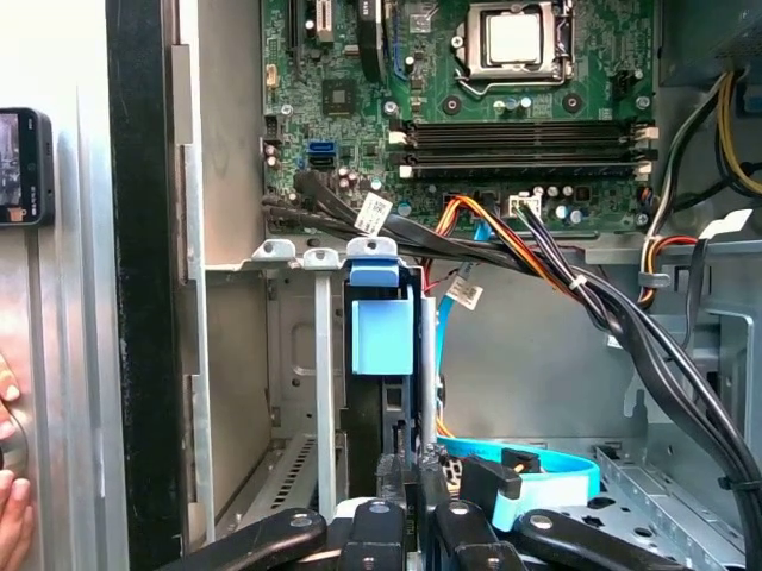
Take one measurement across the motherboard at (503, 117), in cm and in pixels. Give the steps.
True span: about 23.9 cm
Endpoints: (266, 117), (651, 117)
Span in the image = 651 - 266 = 385 px
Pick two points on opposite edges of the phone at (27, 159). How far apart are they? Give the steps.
True span: about 7.7 cm
Endpoints: (27, 108), (27, 225)
Span in the image = 225 - 108 = 117 px
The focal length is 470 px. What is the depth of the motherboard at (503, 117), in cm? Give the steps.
Distance from the camera = focal length * true span / span in the image = 470 * 23.9 / 385 = 29.2 cm
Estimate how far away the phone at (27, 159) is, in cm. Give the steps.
Distance from the camera = focal length * true span / span in the image = 470 * 7.7 / 117 = 30.9 cm
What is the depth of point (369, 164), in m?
0.298
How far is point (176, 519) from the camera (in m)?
0.152
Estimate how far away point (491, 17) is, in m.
0.287
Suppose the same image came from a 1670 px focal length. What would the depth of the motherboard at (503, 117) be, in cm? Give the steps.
Distance from the camera = focal length * true span / span in the image = 1670 * 23.9 / 385 = 103.7 cm
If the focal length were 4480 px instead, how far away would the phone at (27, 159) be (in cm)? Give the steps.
Distance from the camera = focal length * true span / span in the image = 4480 * 7.7 / 117 = 294.8 cm
